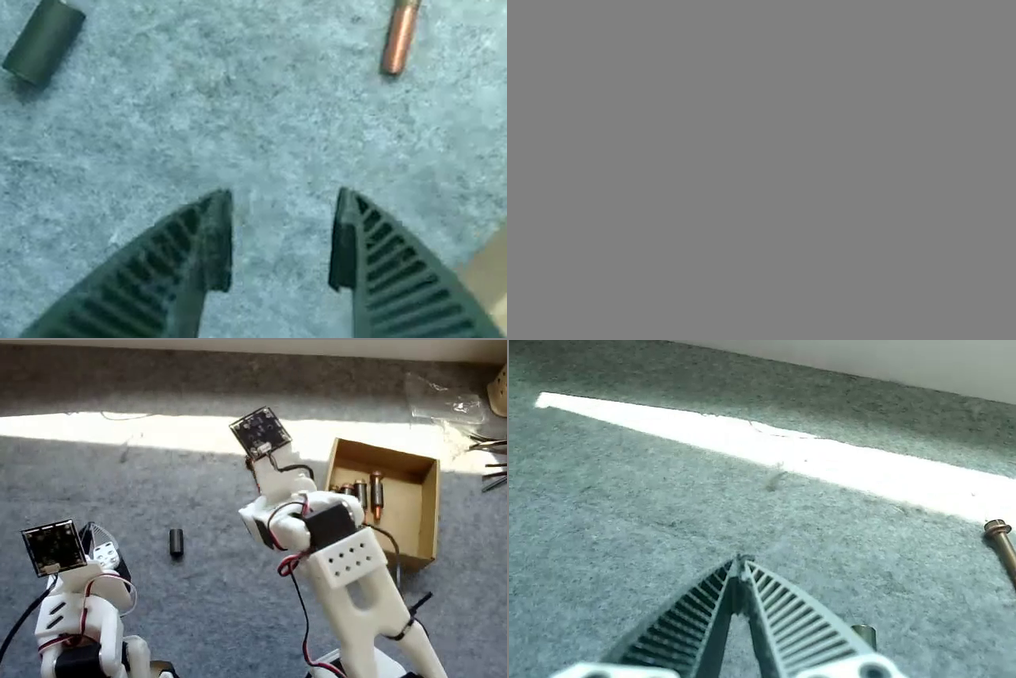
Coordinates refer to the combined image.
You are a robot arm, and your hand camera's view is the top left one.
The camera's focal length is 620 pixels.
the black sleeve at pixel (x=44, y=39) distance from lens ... 0.238 metres
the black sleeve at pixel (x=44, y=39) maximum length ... 0.033 metres
